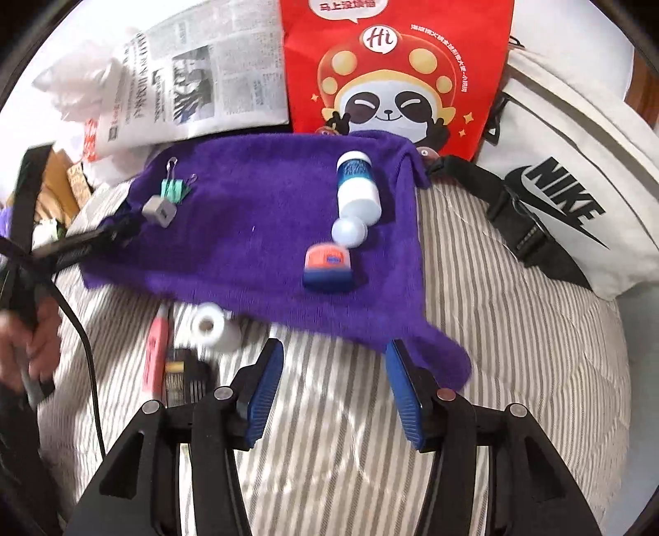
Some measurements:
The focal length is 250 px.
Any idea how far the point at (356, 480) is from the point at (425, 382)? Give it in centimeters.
About 10.0 centimeters
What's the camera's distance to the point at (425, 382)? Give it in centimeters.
About 8.3 centimeters
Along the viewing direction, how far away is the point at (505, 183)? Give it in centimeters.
About 22.4 centimeters
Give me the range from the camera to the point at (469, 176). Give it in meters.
About 0.245 meters
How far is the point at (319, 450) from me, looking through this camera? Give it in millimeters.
About 136 millimeters
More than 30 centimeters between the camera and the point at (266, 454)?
No
